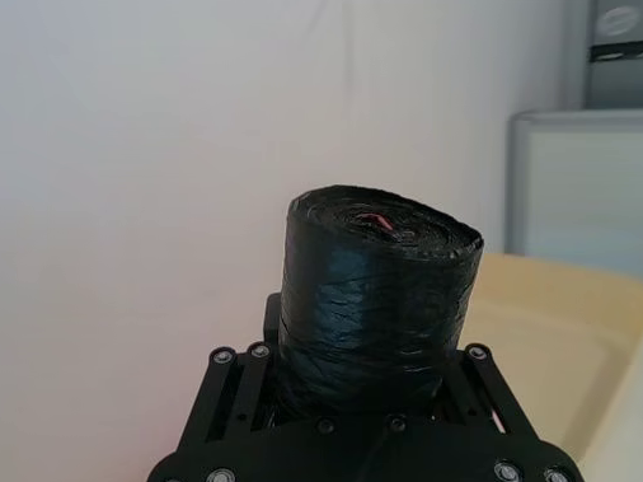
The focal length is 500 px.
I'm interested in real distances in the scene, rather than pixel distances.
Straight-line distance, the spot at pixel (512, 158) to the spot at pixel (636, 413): 20 inches.
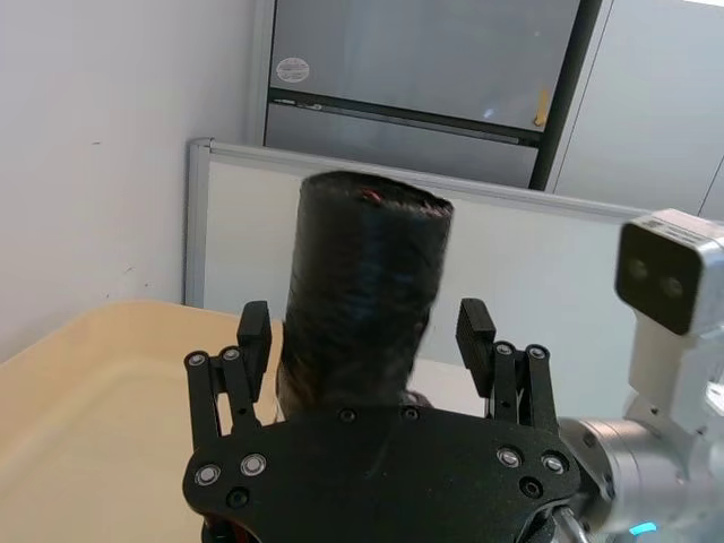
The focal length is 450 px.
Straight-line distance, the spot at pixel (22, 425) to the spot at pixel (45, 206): 8 inches.
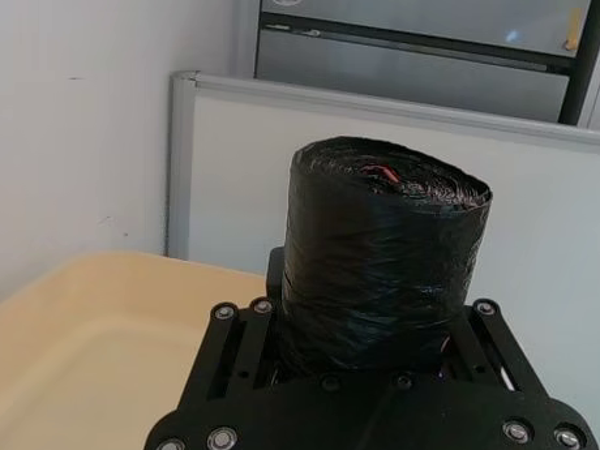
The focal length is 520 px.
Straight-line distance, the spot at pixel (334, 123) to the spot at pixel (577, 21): 20 inches.
